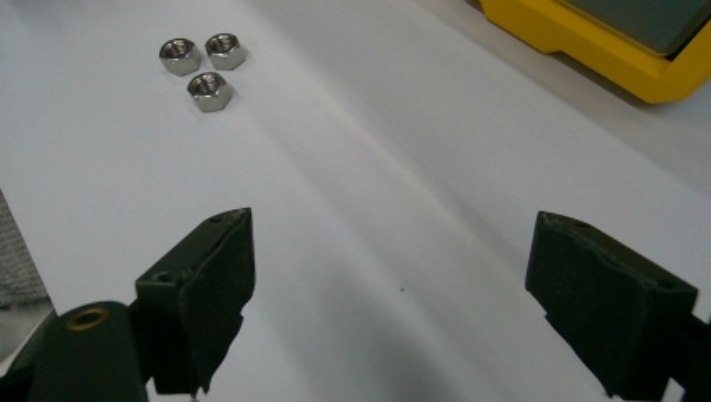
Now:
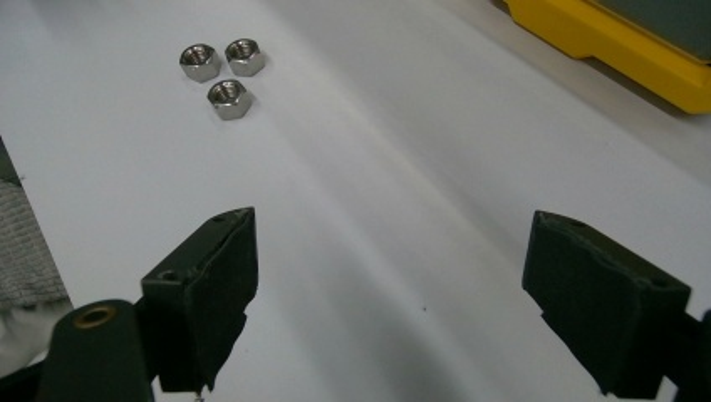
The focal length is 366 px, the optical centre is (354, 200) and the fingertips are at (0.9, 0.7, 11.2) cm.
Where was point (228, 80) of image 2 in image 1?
[208, 73]
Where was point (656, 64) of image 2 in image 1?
[618, 57]
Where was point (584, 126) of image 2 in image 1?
[554, 117]
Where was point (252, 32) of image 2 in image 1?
[232, 28]
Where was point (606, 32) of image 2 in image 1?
[571, 28]
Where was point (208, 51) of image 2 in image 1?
[188, 45]
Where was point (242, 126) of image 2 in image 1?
[223, 118]
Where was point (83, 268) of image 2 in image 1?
[64, 269]
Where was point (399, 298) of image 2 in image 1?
[389, 298]
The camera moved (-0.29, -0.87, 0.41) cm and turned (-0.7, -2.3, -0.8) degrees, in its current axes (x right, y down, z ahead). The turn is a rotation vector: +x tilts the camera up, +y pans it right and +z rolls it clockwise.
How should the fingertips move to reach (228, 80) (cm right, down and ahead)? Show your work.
Match in image 1: (208, 73)
Lens distortion: small, but there's too little parallax to triangulate reliably
Depth by eye ≈ 21.7 cm
Right of the camera = (x − centre x) × depth ÷ focal length = (228 − 354) × 21.7 ÷ 366 = -7.5 cm
Down from the camera = (y − centre y) × depth ÷ focal length = (80 − 200) × 21.7 ÷ 366 = -7.1 cm
Offset = (right, down, depth) − fingertips = (-7.5, -7.1, 21.7) − (0.9, 0.7, 11.2) = (-8.4, -7.8, 10.5) cm
Between the fingers? no
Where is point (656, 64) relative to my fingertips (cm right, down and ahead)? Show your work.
Match in image 1: (618, 57)
Lens distortion: small
Corrected for the turn = (618, 57) rotated by (0.7, 2.3, 0.8) degrees = (645, 51)
Disparity in y = 51 − 64 = -13 px
Pixels from centre = 51 − 200 = -149 px
Depth = (focal length × move down − pixels from centre × move ahead) ÷ disparity = (366 × (-0.87) − (-149) × 0.41) ÷ (-13) = (-318.42 − (-61.09)) ÷ (-13) = -257.33 ÷ (-13) = 19.8 cm
Right of the camera ≈ 16.5 cm
Down from the camera ≈ -7.5 cm
Offset = (right, down, depth) − fingertips = (16.5, -7.5, 19.8) − (0.9, 0.7, 11.2) = (15.6, -8.2, 8.6) cm
Between the fingers? no
